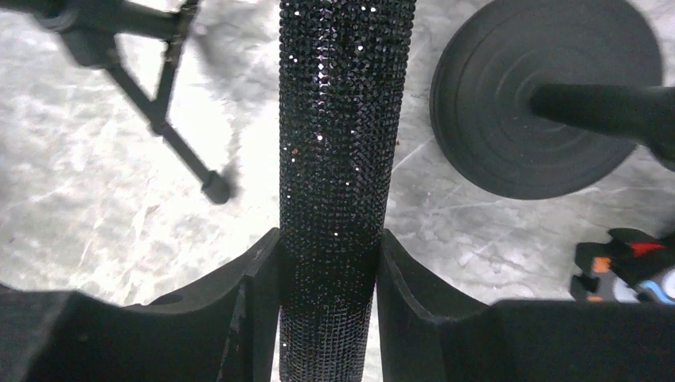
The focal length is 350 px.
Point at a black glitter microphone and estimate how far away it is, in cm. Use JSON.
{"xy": [345, 37], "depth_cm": 8.8}
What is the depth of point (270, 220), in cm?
23.2
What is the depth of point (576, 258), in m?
0.207
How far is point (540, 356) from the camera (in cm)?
3.0
